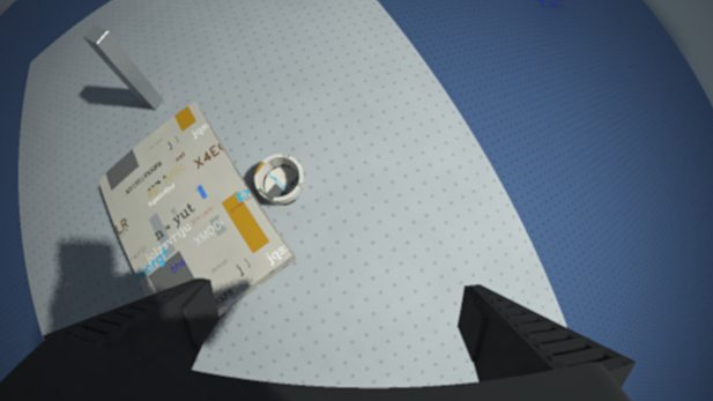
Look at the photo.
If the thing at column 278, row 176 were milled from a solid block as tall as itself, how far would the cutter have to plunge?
2.2 cm
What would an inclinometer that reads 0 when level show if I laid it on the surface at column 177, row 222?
0 degrees
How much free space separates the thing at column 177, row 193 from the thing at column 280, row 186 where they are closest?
0.7 cm
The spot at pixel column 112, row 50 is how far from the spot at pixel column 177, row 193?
15.2 cm
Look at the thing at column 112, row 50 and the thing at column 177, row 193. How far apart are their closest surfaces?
5.5 cm
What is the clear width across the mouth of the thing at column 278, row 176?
3.7 cm
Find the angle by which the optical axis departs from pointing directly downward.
15 degrees
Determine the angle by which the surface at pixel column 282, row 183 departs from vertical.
90 degrees
